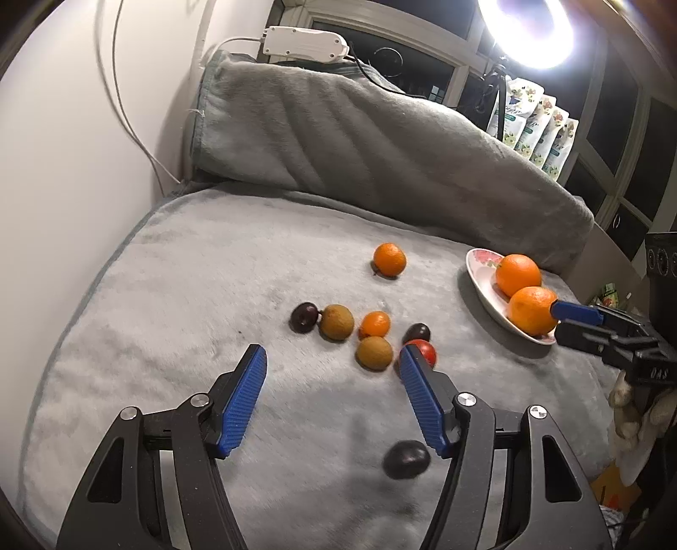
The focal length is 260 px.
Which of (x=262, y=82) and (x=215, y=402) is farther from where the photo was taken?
(x=262, y=82)

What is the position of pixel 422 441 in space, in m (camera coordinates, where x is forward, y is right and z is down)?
(0.147, 0.062, 0.111)

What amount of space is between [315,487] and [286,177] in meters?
0.357

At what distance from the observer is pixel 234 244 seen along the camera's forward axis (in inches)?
10.15

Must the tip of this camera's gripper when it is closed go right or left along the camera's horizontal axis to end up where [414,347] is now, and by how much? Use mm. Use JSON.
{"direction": "right", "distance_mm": 38}

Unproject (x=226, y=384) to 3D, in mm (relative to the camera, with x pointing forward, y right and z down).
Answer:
(84, -39, 38)

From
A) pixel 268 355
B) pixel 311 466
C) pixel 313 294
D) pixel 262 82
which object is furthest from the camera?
pixel 262 82

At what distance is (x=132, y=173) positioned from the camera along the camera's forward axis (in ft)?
0.683

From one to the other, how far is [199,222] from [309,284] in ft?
0.508

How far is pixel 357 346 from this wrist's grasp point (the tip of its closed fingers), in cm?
7.6

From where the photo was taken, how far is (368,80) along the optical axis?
0.266m

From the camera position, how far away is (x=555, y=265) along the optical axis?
1.487ft

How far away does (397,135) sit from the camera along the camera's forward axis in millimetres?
298

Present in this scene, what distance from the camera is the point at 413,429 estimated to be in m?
0.154

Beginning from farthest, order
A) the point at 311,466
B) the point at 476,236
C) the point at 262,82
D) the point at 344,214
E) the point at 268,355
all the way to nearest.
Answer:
1. the point at 476,236
2. the point at 344,214
3. the point at 262,82
4. the point at 268,355
5. the point at 311,466

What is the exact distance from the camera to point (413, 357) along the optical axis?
0.345ft

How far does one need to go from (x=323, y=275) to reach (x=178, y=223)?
18.1 centimetres

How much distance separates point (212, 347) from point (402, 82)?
1.402 m

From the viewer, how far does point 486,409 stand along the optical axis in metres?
0.066

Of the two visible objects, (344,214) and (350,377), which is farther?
(344,214)

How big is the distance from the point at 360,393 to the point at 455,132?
0.348 metres

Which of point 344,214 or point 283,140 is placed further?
point 344,214

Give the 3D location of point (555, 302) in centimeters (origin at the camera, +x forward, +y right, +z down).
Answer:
(17.5, 20.6, 2.0)

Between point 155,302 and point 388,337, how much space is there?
20.0 cm

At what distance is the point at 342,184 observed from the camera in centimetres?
35.4

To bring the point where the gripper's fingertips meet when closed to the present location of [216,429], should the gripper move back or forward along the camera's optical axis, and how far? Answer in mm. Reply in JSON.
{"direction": "back", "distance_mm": 66}

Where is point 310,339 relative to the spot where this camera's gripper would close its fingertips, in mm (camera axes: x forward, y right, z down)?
(66, -17, 10)
